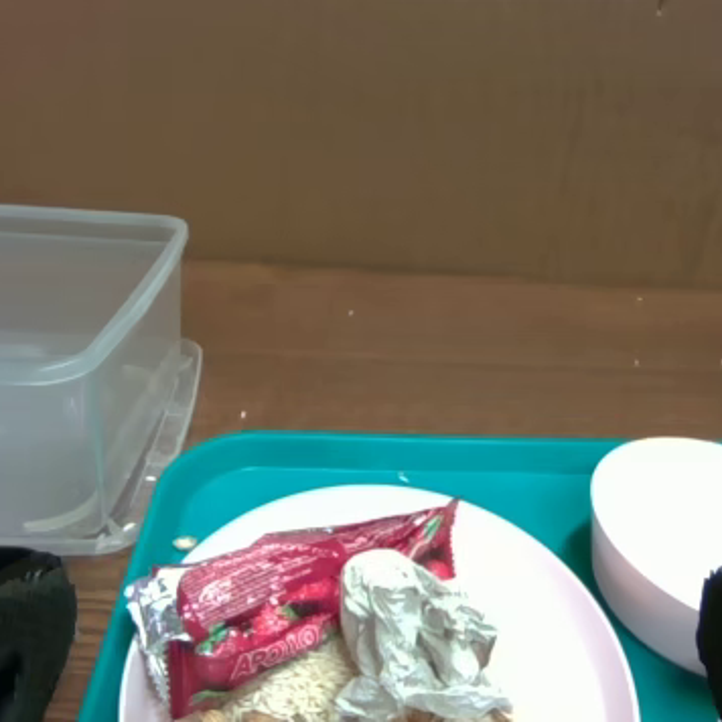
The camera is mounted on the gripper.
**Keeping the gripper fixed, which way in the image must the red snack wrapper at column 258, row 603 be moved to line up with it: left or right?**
Right

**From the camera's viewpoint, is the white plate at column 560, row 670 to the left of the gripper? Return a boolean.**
False

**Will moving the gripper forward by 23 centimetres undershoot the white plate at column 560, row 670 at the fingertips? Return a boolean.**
False

